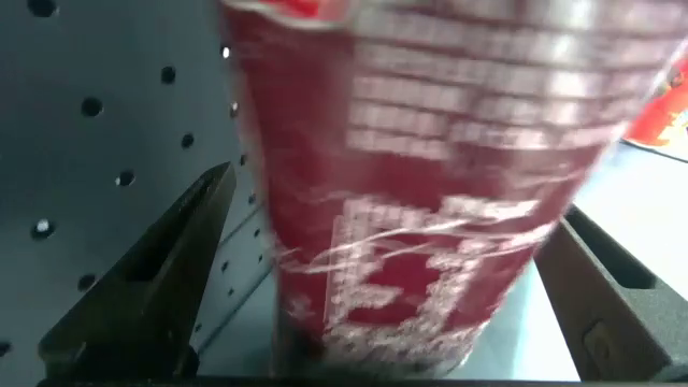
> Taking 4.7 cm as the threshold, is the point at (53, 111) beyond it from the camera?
Yep
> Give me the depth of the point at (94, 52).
9.0 cm
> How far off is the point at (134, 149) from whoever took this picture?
11.2 cm
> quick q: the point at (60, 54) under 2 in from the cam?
Nope
